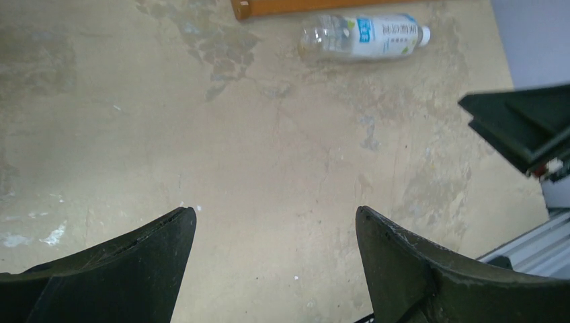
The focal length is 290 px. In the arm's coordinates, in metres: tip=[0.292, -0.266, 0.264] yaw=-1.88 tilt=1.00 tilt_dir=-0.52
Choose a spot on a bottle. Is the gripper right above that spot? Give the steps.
Bottle: pixel (339, 37)
Where the gripper would land: (224, 204)
Error right in the picture: about 0.133 m
Error up in the picture: about 0.218 m
Picture right, in the arm's axes = (cos(yaw), sin(yaw)) = (cos(-1.88), sin(-1.88)) = (-0.304, -0.953)
Picture up, in the arm's axes = (-sin(yaw), cos(yaw)) = (0.953, -0.304)
Move = error right * picture right + error up * picture up = 0.133 * (-0.304, -0.953) + 0.218 * (0.953, -0.304) = (0.167, -0.193) m
Target = tip + move = (0.292, -0.266) + (0.167, -0.193) = (0.459, -0.459) m
Length of the move = sqrt(0.167^2 + (-0.193)^2) = 0.255 m
Lined up (within 0.02 m)? 0.255 >= 0.02, so no
